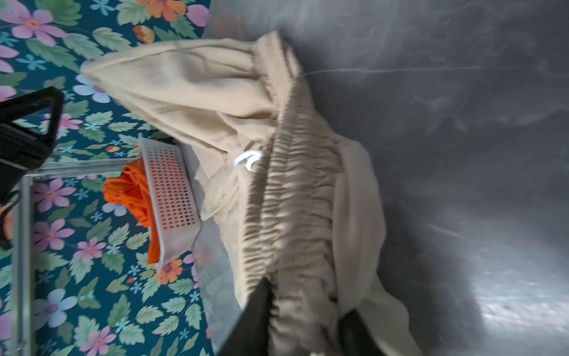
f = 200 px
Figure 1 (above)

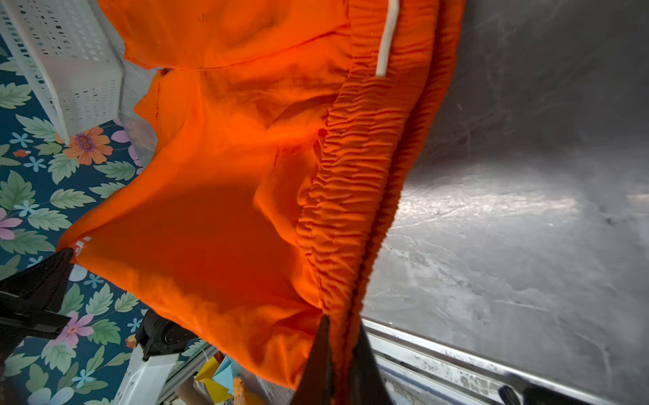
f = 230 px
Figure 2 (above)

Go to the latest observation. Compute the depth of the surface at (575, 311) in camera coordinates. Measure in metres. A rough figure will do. 0.13 m from the camera.
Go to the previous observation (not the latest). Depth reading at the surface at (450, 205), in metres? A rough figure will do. Depth: 0.13 m.
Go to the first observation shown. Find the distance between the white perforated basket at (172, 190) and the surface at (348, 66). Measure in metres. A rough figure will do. Looks like 0.56 m.
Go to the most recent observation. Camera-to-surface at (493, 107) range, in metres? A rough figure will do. It's about 0.12 m away.
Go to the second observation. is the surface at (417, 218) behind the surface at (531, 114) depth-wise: yes
